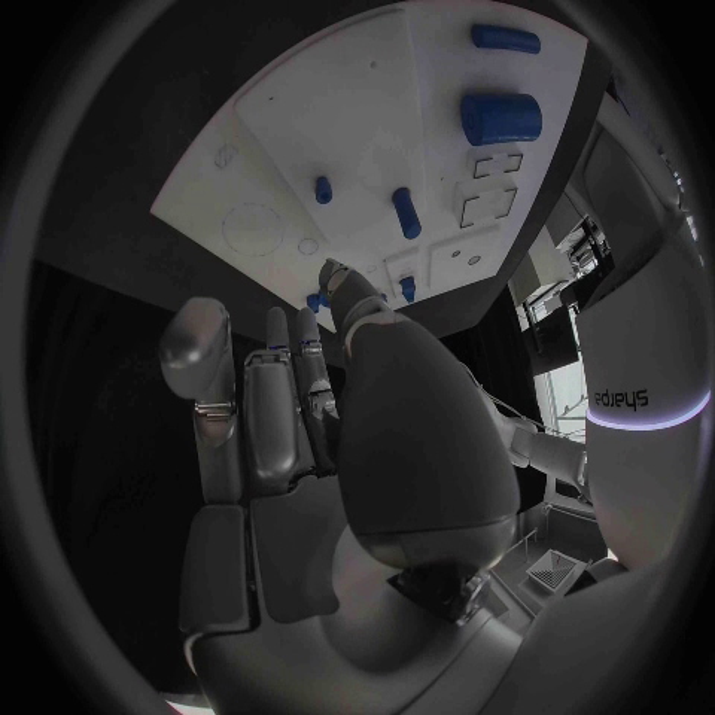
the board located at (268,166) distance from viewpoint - 117 mm
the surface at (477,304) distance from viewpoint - 497 mm
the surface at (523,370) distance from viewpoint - 1165 mm
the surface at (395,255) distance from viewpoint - 250 mm
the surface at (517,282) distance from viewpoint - 1190 mm
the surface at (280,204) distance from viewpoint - 150 mm
